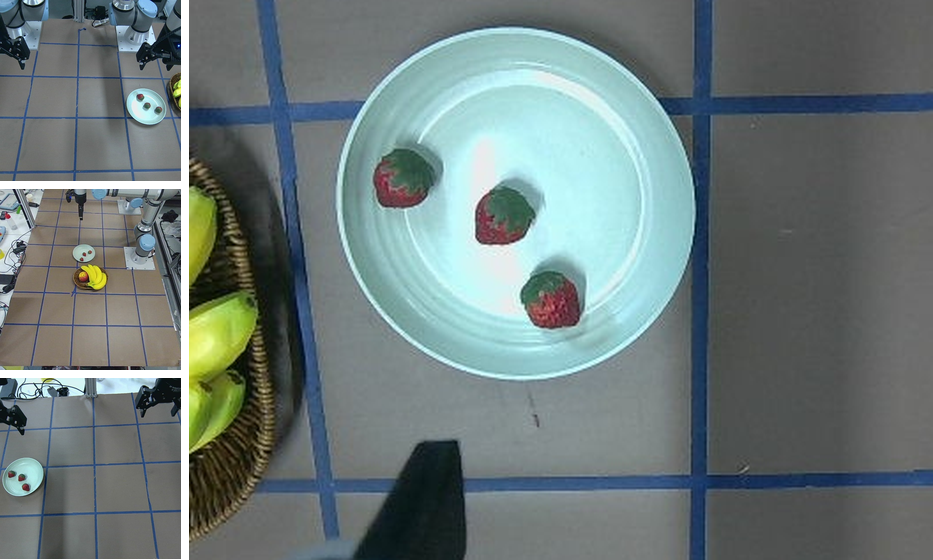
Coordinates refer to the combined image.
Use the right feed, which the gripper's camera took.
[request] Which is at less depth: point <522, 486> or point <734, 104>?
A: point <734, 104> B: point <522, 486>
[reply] A
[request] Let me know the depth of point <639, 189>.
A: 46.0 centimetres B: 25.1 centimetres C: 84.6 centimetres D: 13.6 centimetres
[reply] A
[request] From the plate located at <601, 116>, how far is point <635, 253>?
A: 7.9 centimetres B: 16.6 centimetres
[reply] A
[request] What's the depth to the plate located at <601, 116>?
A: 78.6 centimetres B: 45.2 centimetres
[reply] B
